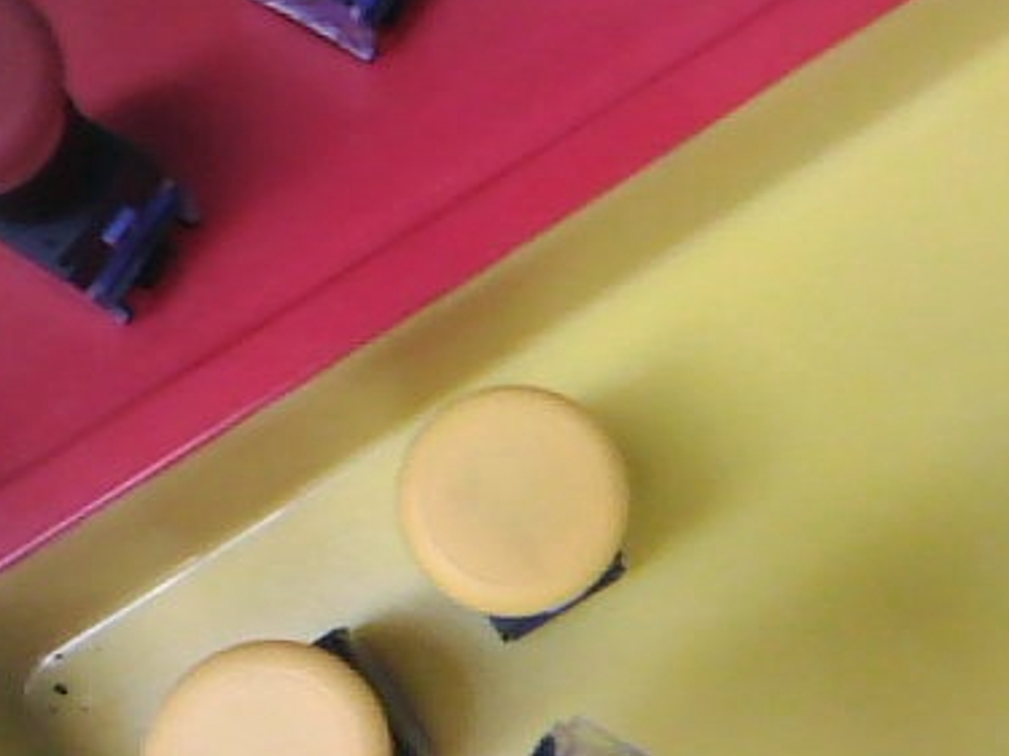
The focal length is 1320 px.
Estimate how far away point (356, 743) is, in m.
0.21
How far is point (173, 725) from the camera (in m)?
0.21
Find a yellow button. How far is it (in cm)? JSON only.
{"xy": [509, 480], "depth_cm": 21.8}
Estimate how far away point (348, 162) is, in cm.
29.6
